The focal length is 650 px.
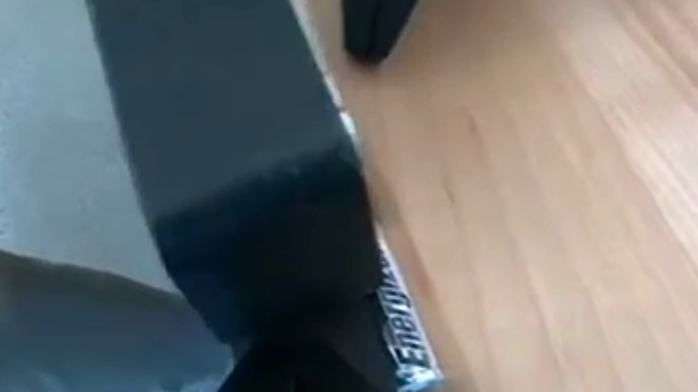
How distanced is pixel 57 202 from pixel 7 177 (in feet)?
0.340

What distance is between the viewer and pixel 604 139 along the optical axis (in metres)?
0.126

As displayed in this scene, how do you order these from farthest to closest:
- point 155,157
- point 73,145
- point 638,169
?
point 73,145 > point 638,169 > point 155,157

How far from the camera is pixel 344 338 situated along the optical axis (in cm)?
9.6

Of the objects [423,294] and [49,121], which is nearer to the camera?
[423,294]

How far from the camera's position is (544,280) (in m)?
0.115

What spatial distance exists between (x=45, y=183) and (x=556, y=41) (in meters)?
0.987

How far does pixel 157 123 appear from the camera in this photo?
0.229 feet

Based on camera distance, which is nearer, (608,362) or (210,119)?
(210,119)

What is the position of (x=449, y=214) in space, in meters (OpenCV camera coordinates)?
(0.017, 0.003, 0.119)

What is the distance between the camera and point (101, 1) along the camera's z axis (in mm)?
75

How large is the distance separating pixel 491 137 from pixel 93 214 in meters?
0.928

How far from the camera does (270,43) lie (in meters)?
0.072

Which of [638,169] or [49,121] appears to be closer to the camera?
[638,169]

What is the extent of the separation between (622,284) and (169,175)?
3.17 inches

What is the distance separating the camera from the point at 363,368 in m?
0.094

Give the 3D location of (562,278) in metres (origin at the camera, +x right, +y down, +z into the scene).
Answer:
(0.034, 0.014, 0.115)

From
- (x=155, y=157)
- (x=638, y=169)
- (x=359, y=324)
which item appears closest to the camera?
(x=155, y=157)

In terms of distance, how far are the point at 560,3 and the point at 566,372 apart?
0.236 ft

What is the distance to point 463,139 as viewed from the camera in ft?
0.411

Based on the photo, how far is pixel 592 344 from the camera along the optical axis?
0.363 ft

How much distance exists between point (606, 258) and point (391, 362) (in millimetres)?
43

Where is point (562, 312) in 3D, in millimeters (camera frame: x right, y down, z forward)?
(34, 19, 113)
